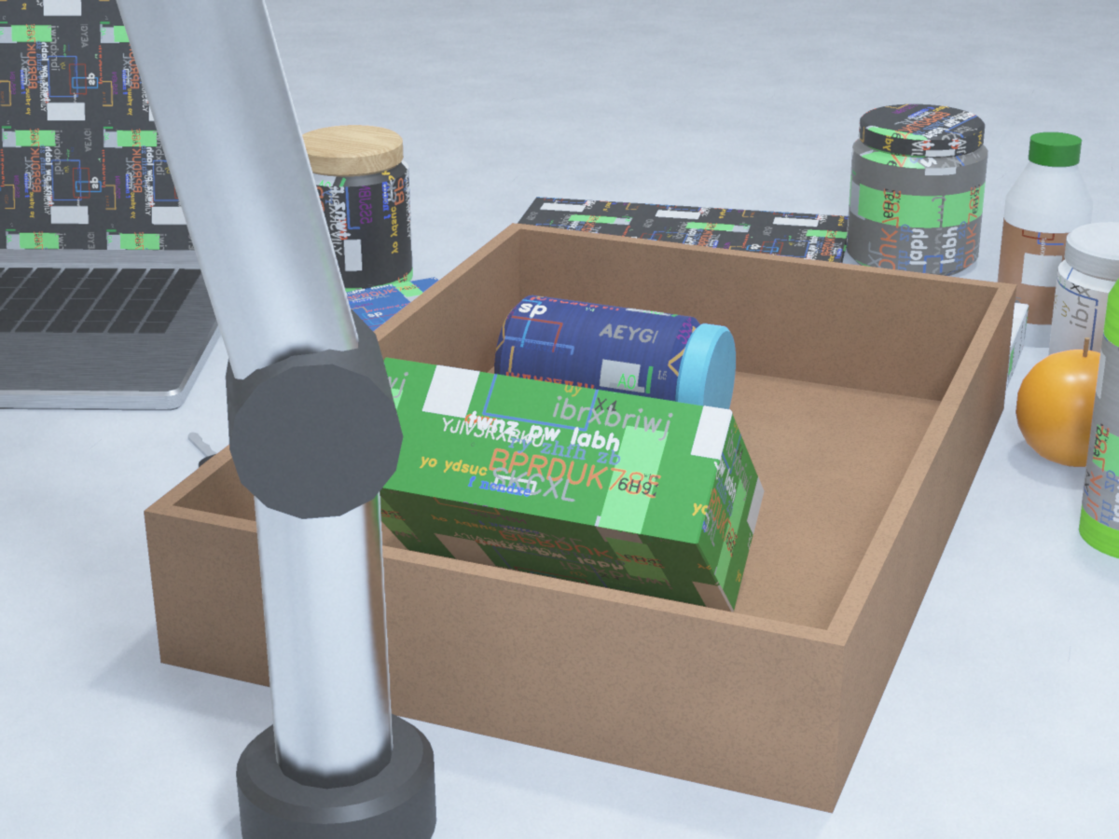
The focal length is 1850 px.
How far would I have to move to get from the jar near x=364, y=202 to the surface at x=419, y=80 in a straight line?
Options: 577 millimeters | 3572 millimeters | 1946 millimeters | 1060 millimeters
577 millimeters
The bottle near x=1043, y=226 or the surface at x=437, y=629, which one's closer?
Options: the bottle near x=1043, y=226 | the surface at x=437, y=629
the surface at x=437, y=629
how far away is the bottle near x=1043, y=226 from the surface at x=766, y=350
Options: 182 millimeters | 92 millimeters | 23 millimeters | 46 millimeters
182 millimeters
